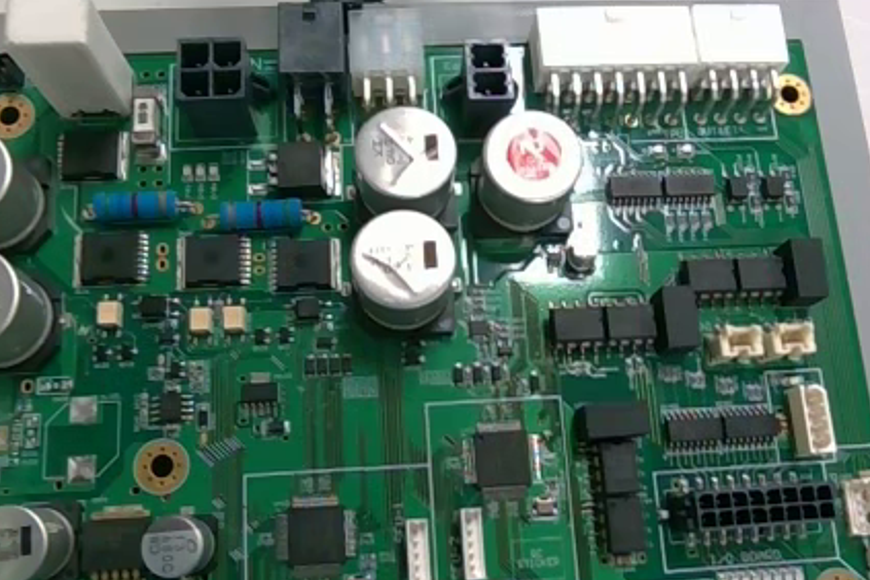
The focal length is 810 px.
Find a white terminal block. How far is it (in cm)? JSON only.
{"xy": [70, 52], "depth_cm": 13.5}
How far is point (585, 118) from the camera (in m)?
0.16
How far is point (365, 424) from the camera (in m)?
0.14
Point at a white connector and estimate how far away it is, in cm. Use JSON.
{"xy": [811, 414], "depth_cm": 14.8}
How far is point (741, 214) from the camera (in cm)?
16.0
